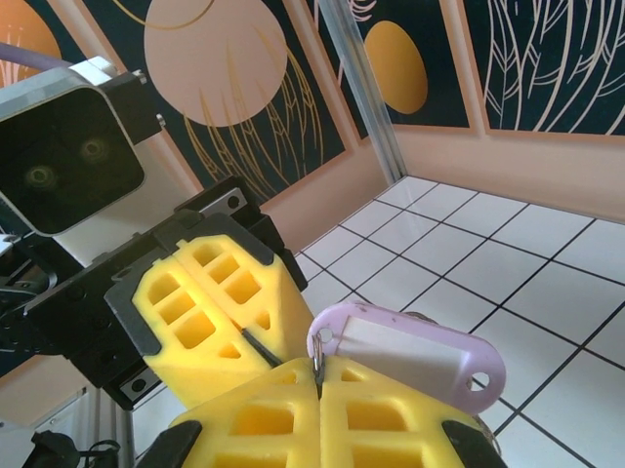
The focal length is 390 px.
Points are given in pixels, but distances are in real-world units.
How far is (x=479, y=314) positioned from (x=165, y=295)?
0.45 meters

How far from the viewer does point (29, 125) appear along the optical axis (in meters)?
0.12

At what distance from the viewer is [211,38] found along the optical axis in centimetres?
67.5

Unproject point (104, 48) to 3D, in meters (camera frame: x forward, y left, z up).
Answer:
(0.610, 0.331, 0.303)

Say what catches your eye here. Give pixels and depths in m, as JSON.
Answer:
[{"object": "lilac key", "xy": [410, 356], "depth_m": 0.096}]

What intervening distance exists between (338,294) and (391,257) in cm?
11.1

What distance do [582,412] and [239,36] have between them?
0.73 metres

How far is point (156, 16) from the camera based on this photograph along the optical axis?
0.63 meters

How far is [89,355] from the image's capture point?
0.15 m

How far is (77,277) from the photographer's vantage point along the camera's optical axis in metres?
0.14

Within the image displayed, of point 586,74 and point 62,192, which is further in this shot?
point 586,74

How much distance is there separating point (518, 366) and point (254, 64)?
2.122 feet

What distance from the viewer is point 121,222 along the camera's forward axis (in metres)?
0.16

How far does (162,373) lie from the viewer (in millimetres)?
109

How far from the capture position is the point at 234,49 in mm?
698

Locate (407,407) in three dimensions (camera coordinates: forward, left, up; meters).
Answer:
(0.068, -0.017, -0.030)

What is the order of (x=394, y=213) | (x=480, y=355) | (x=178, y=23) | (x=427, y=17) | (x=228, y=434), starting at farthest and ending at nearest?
(x=394, y=213) → (x=178, y=23) → (x=427, y=17) → (x=480, y=355) → (x=228, y=434)

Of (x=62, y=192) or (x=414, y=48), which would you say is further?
(x=414, y=48)
